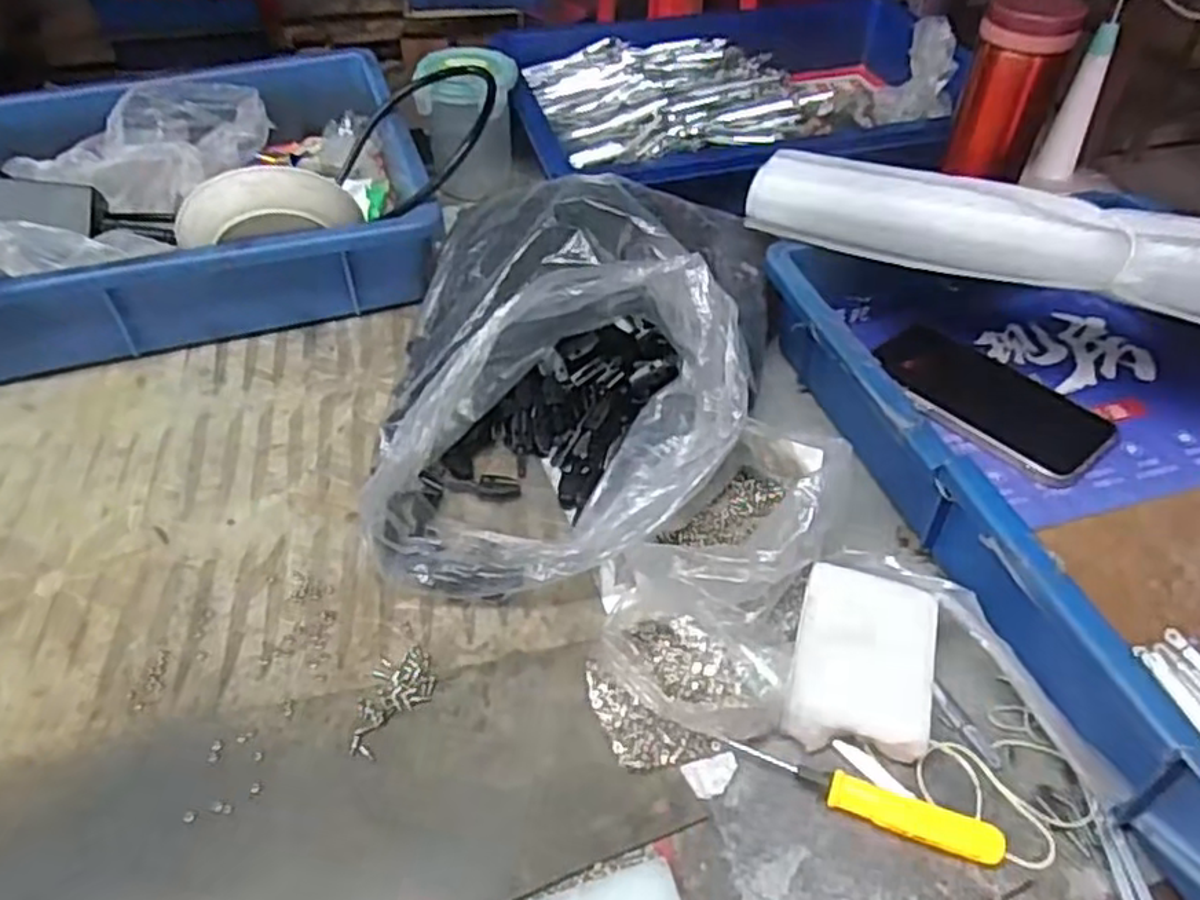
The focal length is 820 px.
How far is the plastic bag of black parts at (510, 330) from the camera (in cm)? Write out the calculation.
Edges: (563, 177), (563, 580)
Physical size across the view ≈ 23.2 cm
Size in pixels = 580 − 177 = 403 px
Depth = focal length × physical size ÷ size in pixels = 820 × 23.2 ÷ 403 = 47.2 cm
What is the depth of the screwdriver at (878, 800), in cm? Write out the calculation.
Edges: (723, 744), (1006, 843)
Physical size across the view ≈ 12.5 cm
Size in pixels = √((1006 − 723)² + (843 − 744)²) = 300 px
Depth = focal length × physical size ÷ size in pixels = 820 × 12.5 ÷ 300 = 34.2 cm
